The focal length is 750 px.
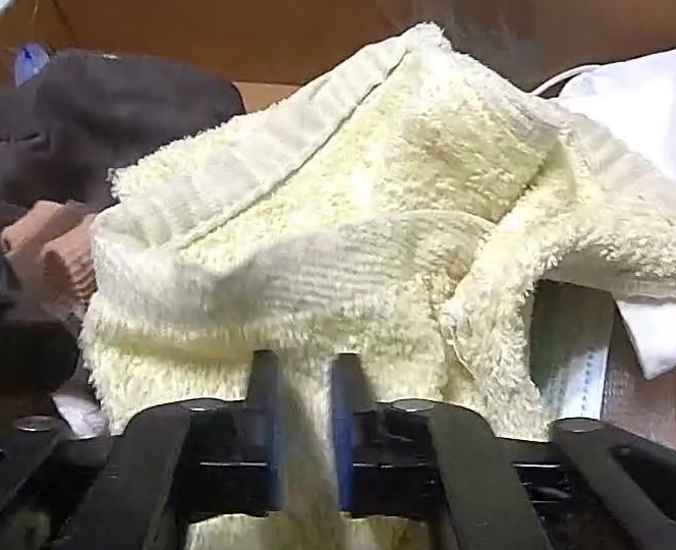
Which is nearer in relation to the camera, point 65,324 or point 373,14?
point 65,324

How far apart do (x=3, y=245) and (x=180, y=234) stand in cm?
8.9

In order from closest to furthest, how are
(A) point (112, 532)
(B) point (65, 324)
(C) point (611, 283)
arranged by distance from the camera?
(A) point (112, 532), (C) point (611, 283), (B) point (65, 324)

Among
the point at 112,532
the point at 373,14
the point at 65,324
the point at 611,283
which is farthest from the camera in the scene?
the point at 373,14

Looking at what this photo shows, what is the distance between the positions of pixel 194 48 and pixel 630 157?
19.3cm

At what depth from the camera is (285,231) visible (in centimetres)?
16.7

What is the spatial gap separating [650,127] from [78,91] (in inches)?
6.51

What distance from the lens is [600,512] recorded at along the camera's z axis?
0.243ft

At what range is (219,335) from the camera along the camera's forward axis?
0.516ft

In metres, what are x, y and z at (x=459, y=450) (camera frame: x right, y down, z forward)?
(0.014, 0.021, 0.087)

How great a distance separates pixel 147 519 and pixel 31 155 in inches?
6.80

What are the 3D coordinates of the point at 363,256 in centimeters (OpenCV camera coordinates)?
(0.6, -0.4, 16.9)

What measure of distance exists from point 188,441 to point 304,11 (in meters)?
0.217

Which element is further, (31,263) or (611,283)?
(31,263)

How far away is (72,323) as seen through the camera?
0.202 metres

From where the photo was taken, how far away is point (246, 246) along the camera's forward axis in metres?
0.160

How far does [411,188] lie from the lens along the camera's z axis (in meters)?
0.179

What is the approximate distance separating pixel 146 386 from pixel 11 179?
3.73 inches

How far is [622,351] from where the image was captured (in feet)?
0.611

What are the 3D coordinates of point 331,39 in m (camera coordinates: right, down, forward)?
(-0.002, -0.089, 0.279)

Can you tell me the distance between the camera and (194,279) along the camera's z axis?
0.488 feet

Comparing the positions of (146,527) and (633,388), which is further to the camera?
(633,388)

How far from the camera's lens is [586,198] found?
171mm
